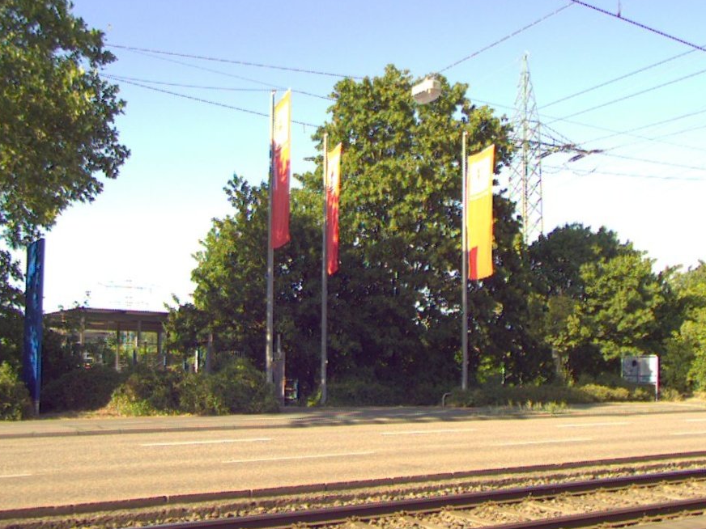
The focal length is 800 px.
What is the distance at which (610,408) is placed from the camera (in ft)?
95.1

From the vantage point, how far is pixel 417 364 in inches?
1382

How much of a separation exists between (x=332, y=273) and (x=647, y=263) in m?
21.5

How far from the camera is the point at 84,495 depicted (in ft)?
28.4

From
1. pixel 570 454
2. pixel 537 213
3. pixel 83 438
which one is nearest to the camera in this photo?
pixel 570 454

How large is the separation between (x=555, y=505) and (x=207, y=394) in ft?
49.7

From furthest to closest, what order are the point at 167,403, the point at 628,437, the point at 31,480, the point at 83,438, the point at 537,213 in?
the point at 537,213 → the point at 167,403 → the point at 628,437 → the point at 83,438 → the point at 31,480

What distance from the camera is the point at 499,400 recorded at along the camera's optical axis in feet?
83.8

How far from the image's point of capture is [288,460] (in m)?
12.3

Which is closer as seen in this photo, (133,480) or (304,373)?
(133,480)

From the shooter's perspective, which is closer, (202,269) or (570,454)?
(570,454)

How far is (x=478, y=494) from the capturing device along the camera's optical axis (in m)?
9.35

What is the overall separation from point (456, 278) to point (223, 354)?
11549mm

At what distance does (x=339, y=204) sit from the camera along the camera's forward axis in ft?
116

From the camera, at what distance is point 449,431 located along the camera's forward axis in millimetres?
18190

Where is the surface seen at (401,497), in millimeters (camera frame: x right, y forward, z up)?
(565, 9382, -2648)

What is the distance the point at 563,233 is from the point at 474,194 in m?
13.8

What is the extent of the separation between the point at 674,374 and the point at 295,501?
3408 cm

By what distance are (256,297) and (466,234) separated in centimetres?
854

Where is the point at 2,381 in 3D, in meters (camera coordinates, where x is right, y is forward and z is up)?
(-9.15, 19.73, -2.88)

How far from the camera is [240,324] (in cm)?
3228

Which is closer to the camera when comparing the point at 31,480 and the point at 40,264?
the point at 31,480

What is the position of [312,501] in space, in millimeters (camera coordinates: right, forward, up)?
(-456, 8766, -2556)
